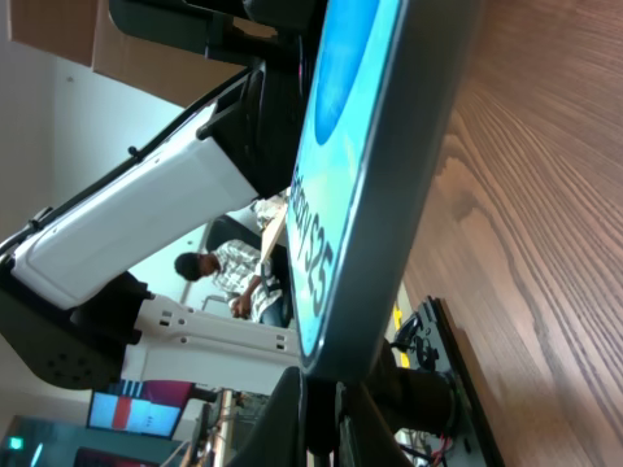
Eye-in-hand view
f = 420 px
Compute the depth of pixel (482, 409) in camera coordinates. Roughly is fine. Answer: That's 44 centimeters.
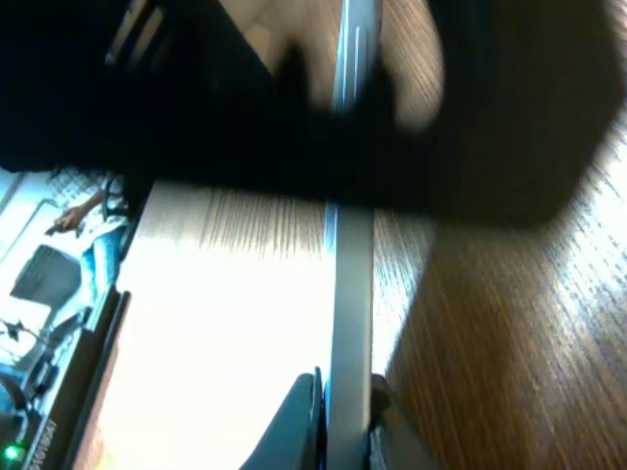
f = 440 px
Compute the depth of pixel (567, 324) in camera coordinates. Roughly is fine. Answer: That's 10 centimeters.
